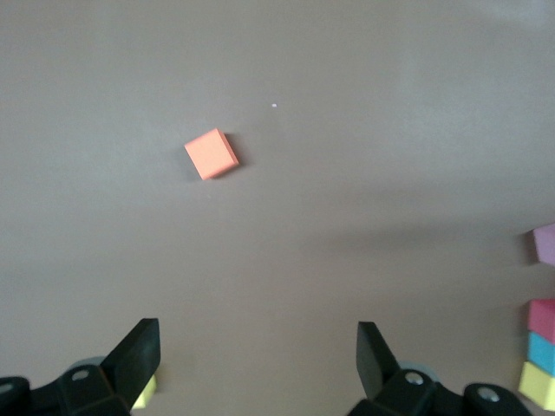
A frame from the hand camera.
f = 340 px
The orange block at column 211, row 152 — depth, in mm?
About 534 millimeters
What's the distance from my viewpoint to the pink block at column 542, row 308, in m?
About 0.615 meters
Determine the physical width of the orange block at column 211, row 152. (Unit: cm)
About 6.4 centimeters
